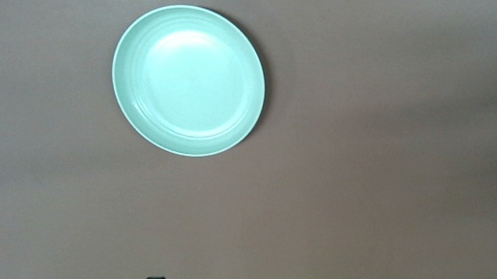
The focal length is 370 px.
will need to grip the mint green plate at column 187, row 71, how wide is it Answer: 19.7 centimetres
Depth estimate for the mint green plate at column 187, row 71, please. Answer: 49.9 centimetres
